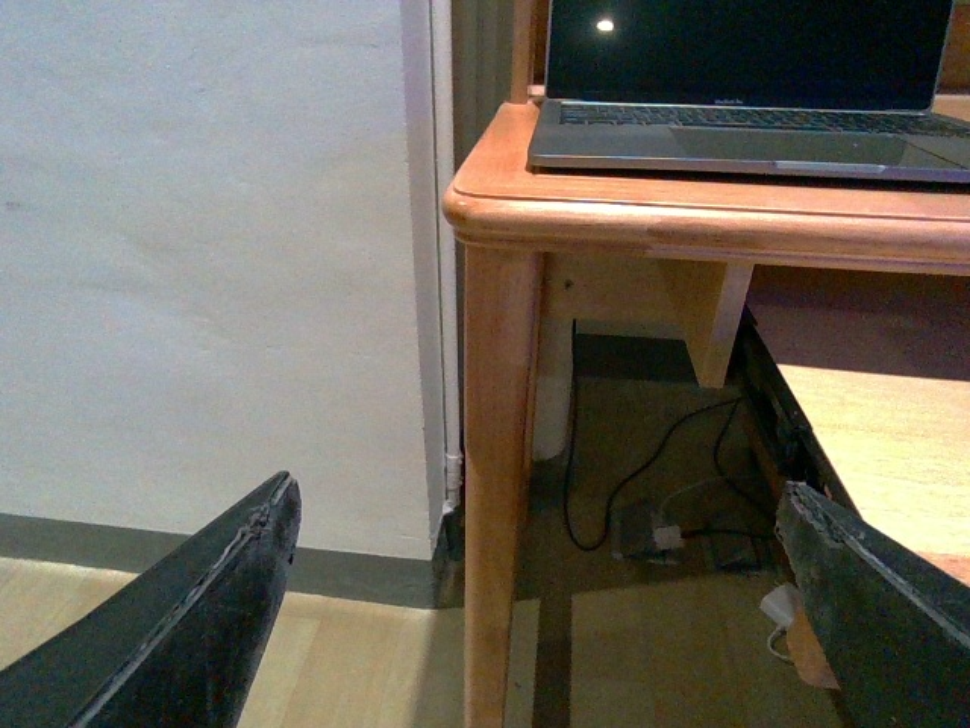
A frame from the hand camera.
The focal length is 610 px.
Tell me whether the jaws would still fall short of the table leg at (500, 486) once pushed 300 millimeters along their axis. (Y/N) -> N
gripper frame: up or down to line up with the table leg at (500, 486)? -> down
